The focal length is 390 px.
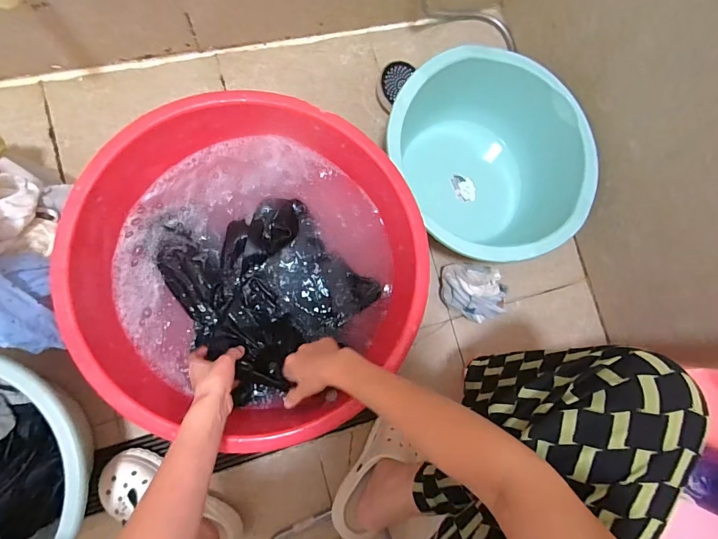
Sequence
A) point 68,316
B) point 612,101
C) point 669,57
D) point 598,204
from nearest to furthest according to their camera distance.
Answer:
point 68,316 < point 669,57 < point 612,101 < point 598,204

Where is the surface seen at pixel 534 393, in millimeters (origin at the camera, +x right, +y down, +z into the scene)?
(205, 144, 450)

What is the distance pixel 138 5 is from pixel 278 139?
1.021 ft

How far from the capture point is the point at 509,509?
12.69 inches

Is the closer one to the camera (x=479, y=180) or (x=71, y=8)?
(x=71, y=8)

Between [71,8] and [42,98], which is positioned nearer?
[71,8]

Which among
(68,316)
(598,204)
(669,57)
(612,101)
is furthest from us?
(598,204)

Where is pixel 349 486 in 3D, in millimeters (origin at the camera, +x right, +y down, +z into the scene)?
(-17, 368, 655)

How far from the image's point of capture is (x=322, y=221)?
0.669m

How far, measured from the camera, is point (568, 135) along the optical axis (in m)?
0.697

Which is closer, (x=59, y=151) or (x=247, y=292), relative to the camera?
(x=247, y=292)

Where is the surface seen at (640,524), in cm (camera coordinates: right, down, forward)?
(25.6, 23.2, 35.1)

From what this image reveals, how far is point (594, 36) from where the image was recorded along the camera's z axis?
2.150 feet

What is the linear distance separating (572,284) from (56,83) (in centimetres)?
109.9

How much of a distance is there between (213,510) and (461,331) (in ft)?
1.777

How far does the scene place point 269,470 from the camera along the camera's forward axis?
2.295 feet

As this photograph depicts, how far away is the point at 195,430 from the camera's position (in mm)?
434

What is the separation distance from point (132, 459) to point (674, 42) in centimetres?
104.8

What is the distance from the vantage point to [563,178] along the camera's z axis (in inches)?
28.11

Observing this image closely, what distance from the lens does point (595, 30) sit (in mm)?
652

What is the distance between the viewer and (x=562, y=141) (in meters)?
0.707

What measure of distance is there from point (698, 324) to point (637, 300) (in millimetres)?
110

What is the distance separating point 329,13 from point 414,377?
2.383ft
